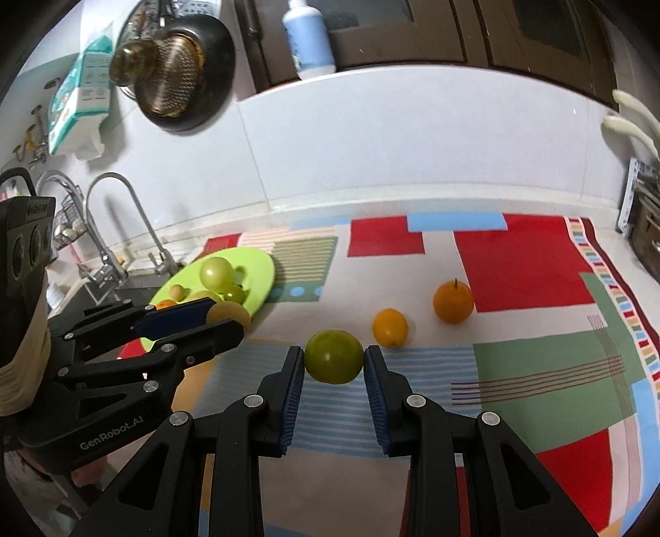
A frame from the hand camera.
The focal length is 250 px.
1. Estimate the camera's range to the spot at [220, 274]. I need it in millimetres. Roughly is fine.
311
2. Is the spot at [333, 150] or the spot at [489, 272] the nearer one?
spot at [489, 272]
3. Tell me which of the spot at [184, 245] and the spot at [397, 339] is more distant from the lens.
spot at [184, 245]
4. Need depth of the spot at [175, 102] from the camera. I need it in millimetres. Roughly is fine.
268
5. What is the true 3D distance from the spot at [489, 272] to the spot at [184, 245] (millimetres)? Roughly is fine.
582
